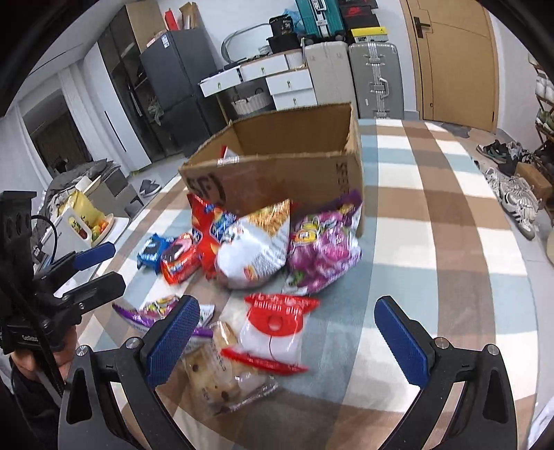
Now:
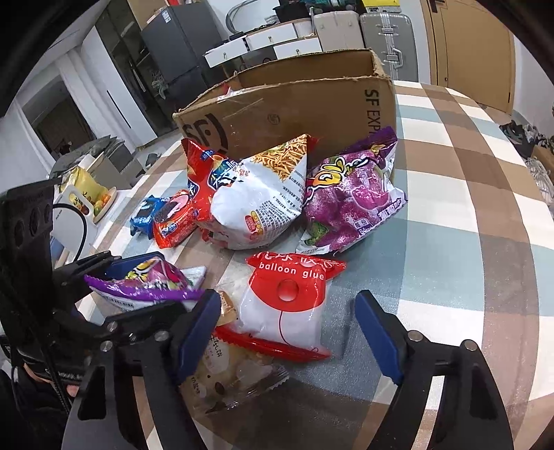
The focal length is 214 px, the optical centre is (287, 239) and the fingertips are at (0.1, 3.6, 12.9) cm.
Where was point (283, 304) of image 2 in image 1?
[272, 332]
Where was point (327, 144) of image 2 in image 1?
[307, 202]
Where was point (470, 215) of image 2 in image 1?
[430, 254]
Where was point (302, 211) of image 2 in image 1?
[286, 261]
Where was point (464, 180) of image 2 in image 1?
[428, 222]
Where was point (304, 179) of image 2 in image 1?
[288, 235]
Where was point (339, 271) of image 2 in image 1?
[314, 307]
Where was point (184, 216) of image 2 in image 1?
[189, 258]
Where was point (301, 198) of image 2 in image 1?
[285, 252]
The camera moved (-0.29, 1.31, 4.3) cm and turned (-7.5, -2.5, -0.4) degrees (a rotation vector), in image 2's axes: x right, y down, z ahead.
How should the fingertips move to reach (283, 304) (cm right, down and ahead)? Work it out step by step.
Match in image 1: (272, 332)
Lens distortion: small
Corrected for the turn = (272, 332) rotated by (7.5, 2.5, 0.4) degrees = (281, 300)
Disparity in y = 300 − 304 = -4 px, too small to triangulate
Depth by eye ≈ 10.8 cm
Right of the camera = (x − centre x) × depth ÷ focal length = (283 − 287) × 10.8 ÷ 214 = -0.2 cm
Down from the camera = (y − centre y) × depth ÷ focal length = (304 − 239) × 10.8 ÷ 214 = 3.3 cm
Offset = (right, down, depth) − fingertips = (-0.2, 3.3, 10.8) − (0.1, 3.6, 12.9) = (-0.3, -0.3, -2.1) cm
Between the fingers? yes
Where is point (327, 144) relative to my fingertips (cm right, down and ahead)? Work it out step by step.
Match in image 1: (307, 202)
Lens distortion: too large to triangulate
Depth by eye ≈ 14.7 cm
Right of the camera ≈ 3.0 cm
Down from the camera ≈ -7.2 cm
Offset = (right, down, depth) − fingertips = (3.0, -7.2, 14.7) − (0.1, 3.6, 12.9) = (2.9, -10.8, 1.8) cm
Between the fingers? no
